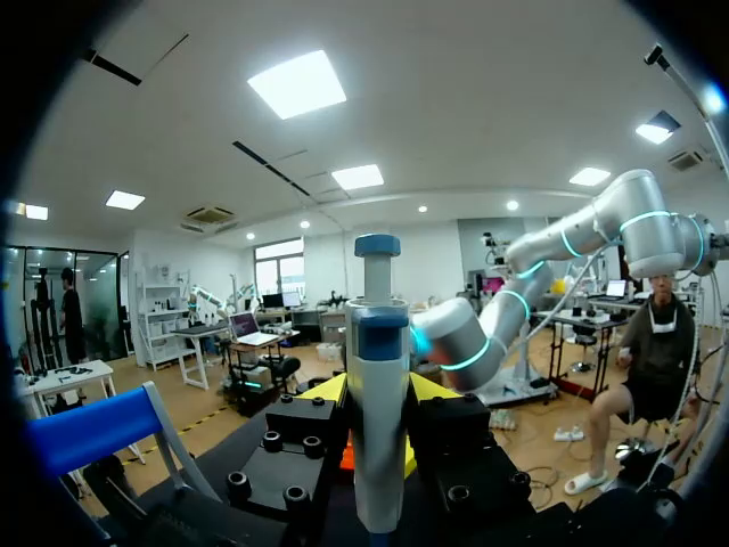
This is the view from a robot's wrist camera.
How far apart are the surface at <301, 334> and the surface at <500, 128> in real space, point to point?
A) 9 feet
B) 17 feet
B) 17 feet

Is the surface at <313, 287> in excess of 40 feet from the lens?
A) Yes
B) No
B) No

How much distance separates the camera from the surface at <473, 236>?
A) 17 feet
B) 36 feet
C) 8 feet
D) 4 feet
A) 17 feet

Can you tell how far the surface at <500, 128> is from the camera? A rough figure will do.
6 feet

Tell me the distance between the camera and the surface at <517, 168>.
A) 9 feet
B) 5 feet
A) 9 feet

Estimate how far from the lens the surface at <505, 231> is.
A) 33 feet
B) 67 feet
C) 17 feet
C) 17 feet

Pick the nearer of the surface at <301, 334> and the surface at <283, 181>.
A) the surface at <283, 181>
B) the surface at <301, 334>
A) the surface at <283, 181>

